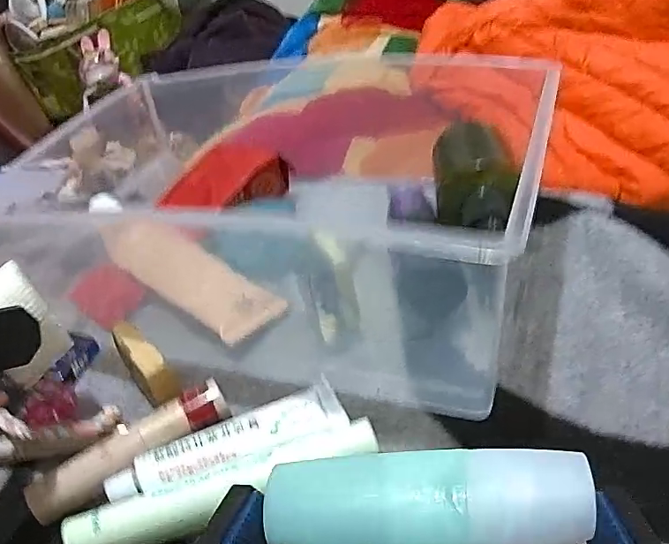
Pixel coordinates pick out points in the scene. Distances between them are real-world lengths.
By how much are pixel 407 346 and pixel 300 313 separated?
1.37 inches

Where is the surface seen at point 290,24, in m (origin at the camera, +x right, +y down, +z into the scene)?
(-0.115, -0.563, 1.148)

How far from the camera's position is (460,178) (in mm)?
228

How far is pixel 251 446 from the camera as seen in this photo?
0.544 ft

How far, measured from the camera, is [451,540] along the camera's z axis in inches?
3.90

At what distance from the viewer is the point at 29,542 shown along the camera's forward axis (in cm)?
15.9

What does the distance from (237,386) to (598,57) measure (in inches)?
18.03

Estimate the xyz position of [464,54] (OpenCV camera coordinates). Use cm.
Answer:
(13.2, -24.2, 55.2)

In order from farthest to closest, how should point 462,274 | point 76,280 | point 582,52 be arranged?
1. point 582,52
2. point 76,280
3. point 462,274

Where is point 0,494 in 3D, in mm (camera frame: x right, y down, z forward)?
(-141, 82, 179)

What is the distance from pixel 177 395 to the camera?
19.4 centimetres

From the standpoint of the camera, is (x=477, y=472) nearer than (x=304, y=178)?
Yes

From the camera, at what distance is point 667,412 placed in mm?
156

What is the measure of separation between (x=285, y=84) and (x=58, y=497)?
23.3 cm

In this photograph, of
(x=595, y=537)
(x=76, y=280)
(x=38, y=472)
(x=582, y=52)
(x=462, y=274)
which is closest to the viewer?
(x=595, y=537)

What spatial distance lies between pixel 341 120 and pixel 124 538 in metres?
0.232

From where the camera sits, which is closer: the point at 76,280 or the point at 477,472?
the point at 477,472

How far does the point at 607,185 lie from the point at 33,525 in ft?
1.397

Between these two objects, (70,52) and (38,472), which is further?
(70,52)

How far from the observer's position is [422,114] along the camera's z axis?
275 millimetres

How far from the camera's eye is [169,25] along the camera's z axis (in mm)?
1709

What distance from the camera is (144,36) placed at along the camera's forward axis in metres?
1.631

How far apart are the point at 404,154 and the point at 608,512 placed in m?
0.233
